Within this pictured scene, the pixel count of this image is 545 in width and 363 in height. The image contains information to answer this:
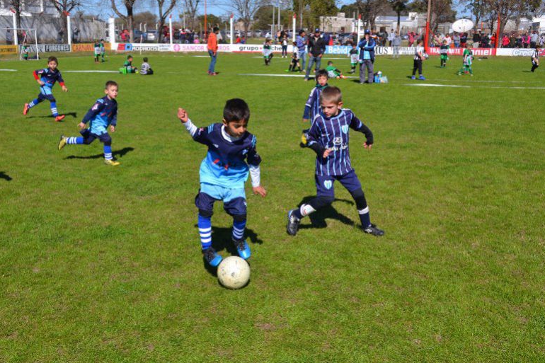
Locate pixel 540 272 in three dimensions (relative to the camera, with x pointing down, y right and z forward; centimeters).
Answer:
(103, 304, 572)

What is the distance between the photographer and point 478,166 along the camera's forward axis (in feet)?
33.4

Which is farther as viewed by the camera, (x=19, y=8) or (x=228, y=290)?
(x=19, y=8)

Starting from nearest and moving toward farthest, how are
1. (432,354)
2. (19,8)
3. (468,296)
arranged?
(432,354) < (468,296) < (19,8)

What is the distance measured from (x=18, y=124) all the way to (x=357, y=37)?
42.4 meters

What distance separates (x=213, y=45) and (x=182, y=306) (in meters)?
24.4

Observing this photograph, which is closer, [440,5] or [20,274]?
[20,274]

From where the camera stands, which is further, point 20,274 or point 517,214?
point 517,214

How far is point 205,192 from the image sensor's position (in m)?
5.62

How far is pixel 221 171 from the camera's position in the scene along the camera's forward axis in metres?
5.59

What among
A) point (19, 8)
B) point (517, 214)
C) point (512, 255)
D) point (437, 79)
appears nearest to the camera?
point (512, 255)

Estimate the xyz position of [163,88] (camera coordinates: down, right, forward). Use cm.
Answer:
(-425, -495, 2248)

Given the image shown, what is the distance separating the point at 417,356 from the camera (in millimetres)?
4216

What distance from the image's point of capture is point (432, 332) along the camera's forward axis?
4.55m

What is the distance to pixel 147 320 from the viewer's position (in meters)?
4.69

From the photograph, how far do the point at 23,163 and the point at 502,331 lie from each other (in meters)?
9.49

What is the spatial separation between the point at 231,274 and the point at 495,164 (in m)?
7.26

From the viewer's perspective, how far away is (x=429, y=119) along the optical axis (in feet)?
50.6

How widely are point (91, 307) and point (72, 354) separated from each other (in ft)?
2.51

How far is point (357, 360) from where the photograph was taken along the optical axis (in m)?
4.14

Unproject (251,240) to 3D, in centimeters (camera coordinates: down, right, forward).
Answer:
(79, -28, 662)

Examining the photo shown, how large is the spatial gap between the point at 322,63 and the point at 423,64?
298 inches

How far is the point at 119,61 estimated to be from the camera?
129 feet
